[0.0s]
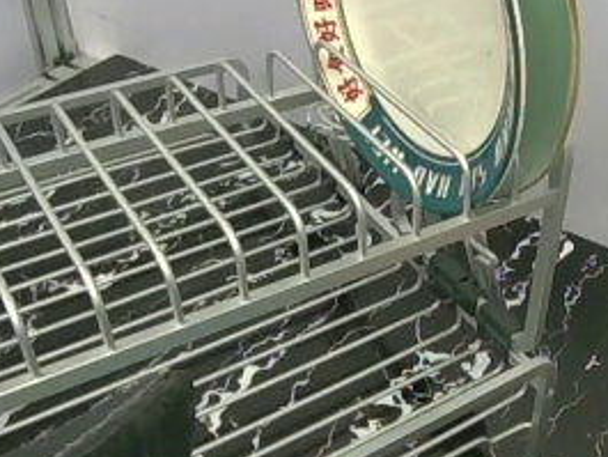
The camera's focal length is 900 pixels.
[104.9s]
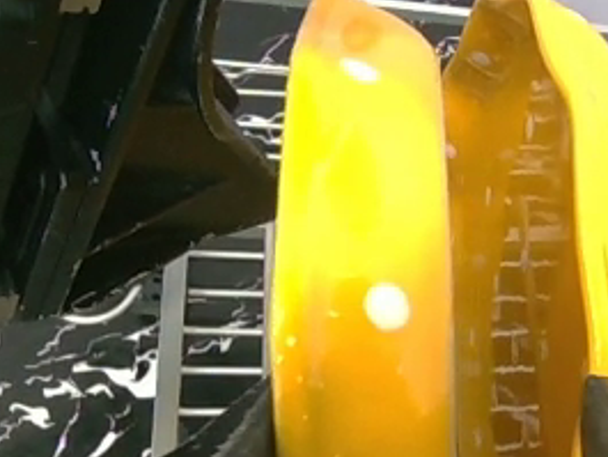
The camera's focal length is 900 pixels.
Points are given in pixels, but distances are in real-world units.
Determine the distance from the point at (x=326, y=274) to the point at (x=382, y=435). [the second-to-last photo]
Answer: Around 12.3 cm
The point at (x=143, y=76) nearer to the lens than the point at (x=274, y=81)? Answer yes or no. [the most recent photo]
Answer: Yes
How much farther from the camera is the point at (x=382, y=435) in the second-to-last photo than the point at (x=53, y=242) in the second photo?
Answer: 28.6 cm
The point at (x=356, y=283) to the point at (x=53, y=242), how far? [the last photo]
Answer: Around 9.2 cm
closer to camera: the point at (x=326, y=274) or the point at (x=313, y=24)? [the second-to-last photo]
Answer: The point at (x=326, y=274)
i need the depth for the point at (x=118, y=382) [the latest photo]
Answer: Around 52.2 cm
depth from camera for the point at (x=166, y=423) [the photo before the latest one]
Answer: Around 14.0 cm
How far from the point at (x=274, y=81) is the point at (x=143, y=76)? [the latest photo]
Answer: Around 48.8 cm
